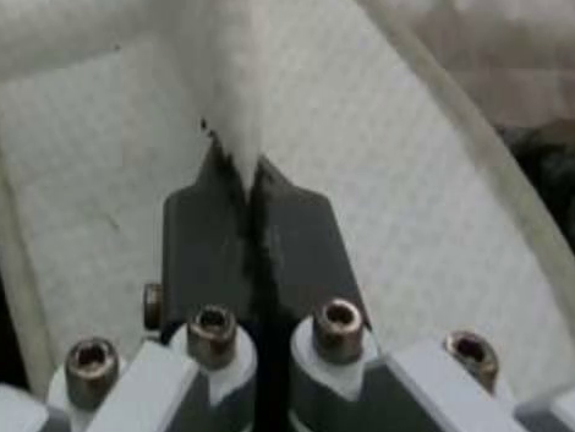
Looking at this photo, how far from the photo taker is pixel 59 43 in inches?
6.49

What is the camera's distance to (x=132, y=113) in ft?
0.528

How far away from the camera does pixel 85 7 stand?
16.9 centimetres

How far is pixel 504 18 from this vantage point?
0.525 meters

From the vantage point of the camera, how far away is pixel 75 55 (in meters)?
0.165

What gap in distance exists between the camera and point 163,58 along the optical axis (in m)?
0.166
